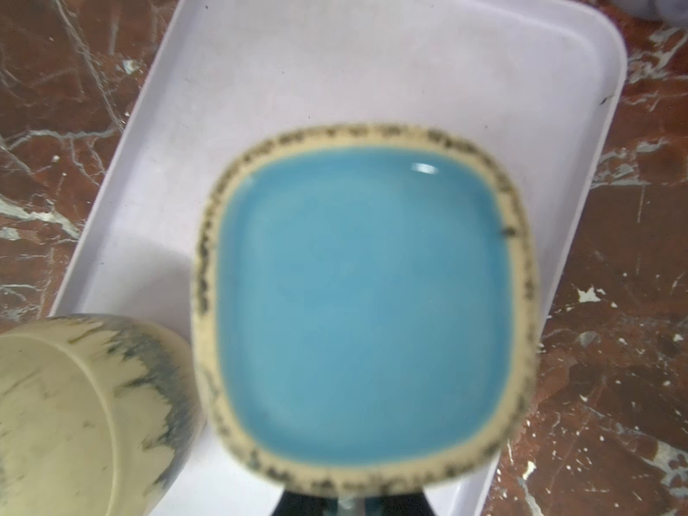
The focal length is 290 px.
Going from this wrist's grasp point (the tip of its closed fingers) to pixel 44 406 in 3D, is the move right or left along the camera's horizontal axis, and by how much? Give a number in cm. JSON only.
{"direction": "left", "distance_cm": 10.6}

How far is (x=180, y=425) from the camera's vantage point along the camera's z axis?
13.8cm

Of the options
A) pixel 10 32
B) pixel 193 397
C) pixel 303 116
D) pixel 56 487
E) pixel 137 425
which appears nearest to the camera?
pixel 56 487

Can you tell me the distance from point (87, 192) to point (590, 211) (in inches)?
12.79

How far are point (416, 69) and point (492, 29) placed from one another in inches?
2.06

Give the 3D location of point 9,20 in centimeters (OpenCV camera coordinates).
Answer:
(-24.6, -16.4, 21.9)

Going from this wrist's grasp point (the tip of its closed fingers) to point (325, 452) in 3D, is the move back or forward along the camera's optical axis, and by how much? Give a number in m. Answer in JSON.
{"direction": "back", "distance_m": 0.041}

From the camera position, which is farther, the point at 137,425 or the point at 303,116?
the point at 303,116

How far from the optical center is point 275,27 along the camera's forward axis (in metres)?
0.195

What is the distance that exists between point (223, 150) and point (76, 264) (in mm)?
112

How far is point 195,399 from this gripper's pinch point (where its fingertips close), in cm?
10.1

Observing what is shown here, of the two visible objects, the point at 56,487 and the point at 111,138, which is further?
the point at 111,138

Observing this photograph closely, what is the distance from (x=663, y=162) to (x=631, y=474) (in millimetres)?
169

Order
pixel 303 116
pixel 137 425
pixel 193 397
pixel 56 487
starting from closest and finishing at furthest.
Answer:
pixel 56 487, pixel 137 425, pixel 193 397, pixel 303 116

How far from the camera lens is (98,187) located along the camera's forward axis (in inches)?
7.92

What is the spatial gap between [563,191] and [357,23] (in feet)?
0.532

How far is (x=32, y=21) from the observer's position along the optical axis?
8.54 inches

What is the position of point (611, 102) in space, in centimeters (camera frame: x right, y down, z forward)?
(14.9, -8.1, 16.0)

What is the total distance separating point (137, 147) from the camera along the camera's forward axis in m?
0.192

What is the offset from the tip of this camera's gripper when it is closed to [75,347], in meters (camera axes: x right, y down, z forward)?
(-0.109, -0.017, 0.025)

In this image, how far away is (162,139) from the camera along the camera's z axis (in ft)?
0.644

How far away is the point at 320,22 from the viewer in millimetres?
192

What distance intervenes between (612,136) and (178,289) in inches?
11.10

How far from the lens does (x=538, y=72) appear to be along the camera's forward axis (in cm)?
17.7

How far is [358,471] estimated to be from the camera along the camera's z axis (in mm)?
68

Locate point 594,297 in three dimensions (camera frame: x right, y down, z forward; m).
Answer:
(0.147, 0.021, 0.167)

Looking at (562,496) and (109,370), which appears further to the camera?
(562,496)
